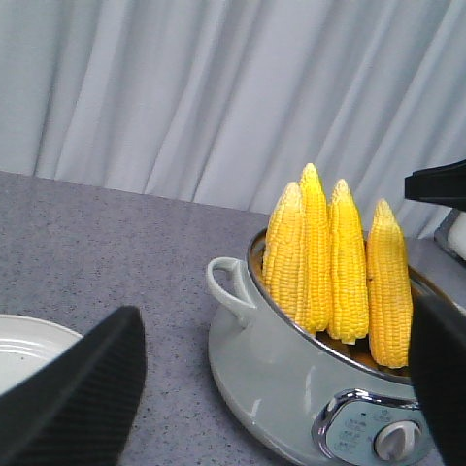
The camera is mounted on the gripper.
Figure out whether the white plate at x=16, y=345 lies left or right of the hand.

left

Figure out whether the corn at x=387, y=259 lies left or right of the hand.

right

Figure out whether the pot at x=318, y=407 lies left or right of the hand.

right

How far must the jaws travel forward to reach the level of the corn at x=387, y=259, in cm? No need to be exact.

36 cm

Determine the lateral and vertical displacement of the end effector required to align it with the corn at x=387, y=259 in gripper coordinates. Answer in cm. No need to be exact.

right by 13 cm, down by 16 cm

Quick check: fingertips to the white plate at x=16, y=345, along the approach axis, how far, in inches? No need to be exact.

10 in

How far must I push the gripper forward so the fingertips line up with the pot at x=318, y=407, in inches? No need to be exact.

8 in

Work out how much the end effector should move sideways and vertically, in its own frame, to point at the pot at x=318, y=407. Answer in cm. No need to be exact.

right by 4 cm, down by 21 cm

